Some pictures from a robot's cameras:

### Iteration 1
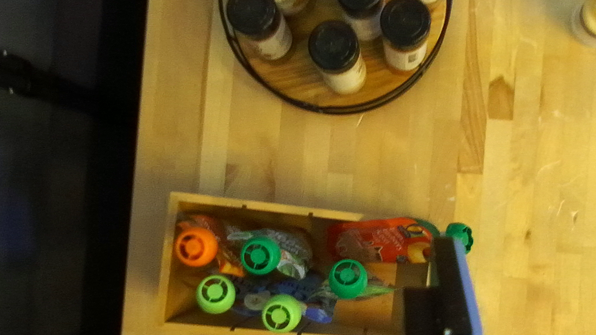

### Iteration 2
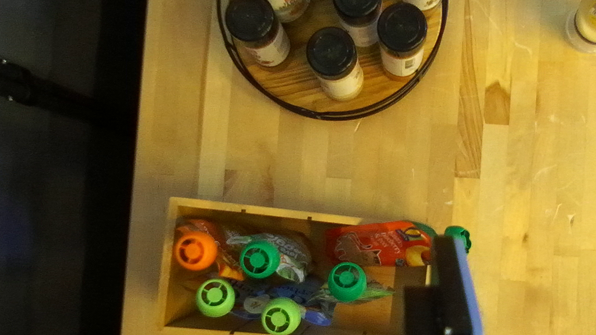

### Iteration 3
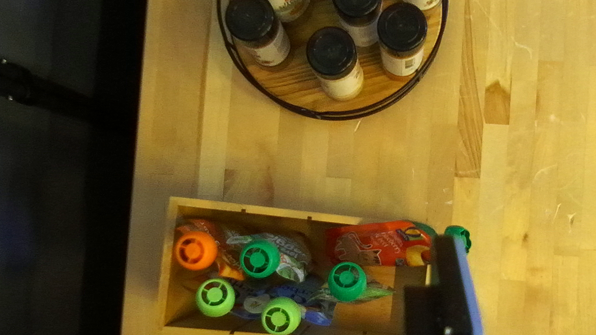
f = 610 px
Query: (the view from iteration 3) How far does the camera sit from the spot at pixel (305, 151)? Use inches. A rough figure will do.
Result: approx. 27 inches
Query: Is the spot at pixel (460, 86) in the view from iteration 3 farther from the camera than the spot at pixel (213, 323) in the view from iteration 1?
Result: yes
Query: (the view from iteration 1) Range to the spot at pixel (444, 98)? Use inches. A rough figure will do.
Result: approx. 26 inches
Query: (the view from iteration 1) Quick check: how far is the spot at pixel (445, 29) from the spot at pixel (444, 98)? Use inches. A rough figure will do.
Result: approx. 3 inches
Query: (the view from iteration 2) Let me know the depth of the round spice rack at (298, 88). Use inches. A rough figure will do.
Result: approx. 26 inches
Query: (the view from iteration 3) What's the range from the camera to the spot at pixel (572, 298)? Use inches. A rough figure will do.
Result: approx. 24 inches
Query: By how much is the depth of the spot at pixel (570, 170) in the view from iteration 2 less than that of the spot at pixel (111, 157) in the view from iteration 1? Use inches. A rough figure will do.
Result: 13 inches
